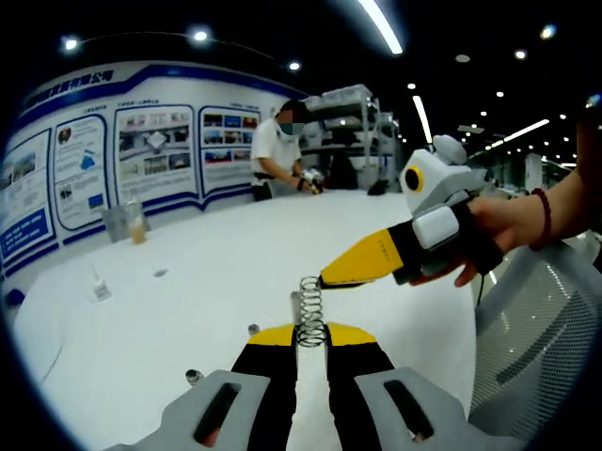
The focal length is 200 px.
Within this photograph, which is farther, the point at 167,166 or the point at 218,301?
the point at 167,166

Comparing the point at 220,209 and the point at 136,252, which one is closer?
the point at 136,252

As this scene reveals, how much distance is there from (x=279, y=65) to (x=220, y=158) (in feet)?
6.638

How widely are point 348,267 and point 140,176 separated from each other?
219.8cm

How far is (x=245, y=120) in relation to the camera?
2318mm

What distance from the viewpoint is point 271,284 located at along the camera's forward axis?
35.5cm

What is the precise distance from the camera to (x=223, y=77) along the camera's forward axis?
1.852 m

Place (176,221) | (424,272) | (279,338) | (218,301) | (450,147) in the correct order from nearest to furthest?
(279,338) → (424,272) → (450,147) → (218,301) → (176,221)

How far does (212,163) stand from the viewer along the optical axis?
2091 mm

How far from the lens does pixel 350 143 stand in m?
2.175

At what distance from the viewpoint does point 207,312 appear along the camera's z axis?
271 millimetres

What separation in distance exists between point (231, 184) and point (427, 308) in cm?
251.7

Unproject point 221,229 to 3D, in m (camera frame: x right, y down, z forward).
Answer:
(-0.328, -0.001, 0.731)

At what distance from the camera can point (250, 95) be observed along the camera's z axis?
225.9cm

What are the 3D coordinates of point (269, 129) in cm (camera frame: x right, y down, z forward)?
(-27.8, -77.9, 138.2)

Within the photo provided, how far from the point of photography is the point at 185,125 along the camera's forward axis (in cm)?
169.1

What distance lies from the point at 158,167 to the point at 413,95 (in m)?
5.066
